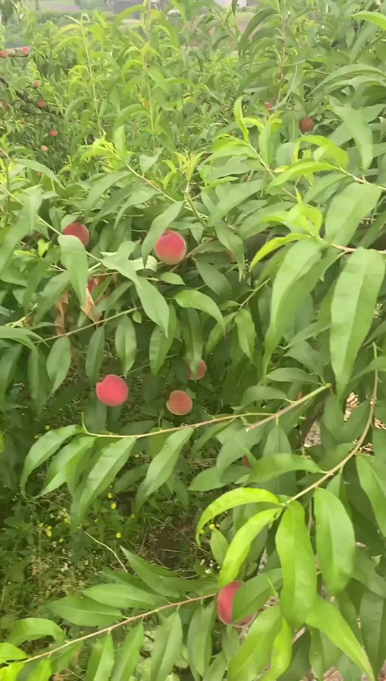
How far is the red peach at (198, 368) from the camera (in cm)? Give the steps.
Opposite edges: (187, 366), (206, 366)
Physical size ≈ 3.6 cm
Size in the image = 206 - 187 = 19 px
Focal length ≈ 470 px
Distance = focal length × physical size / size in the image = 470 × 3.6 / 19 = 89.1 cm
